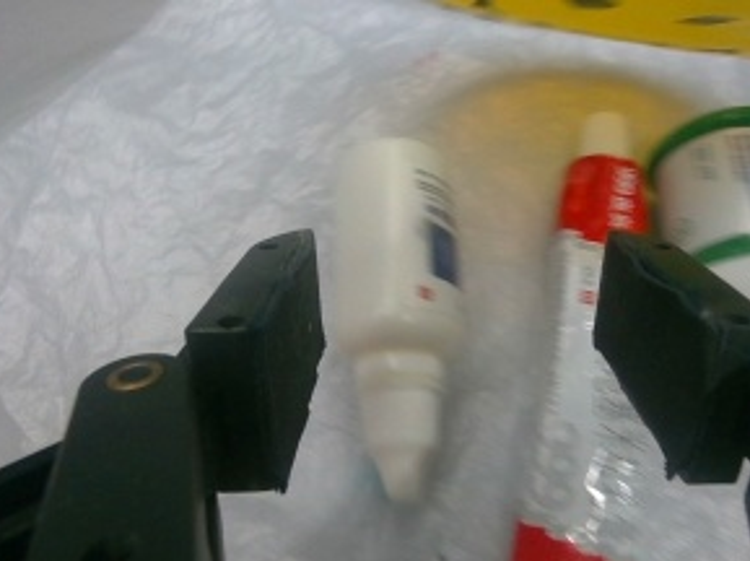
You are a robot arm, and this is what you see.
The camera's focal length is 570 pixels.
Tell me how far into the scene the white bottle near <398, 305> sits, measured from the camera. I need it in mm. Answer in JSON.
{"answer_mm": 130}

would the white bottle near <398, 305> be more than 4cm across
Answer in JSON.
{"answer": false}

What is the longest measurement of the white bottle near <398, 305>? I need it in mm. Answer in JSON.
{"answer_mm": 93}

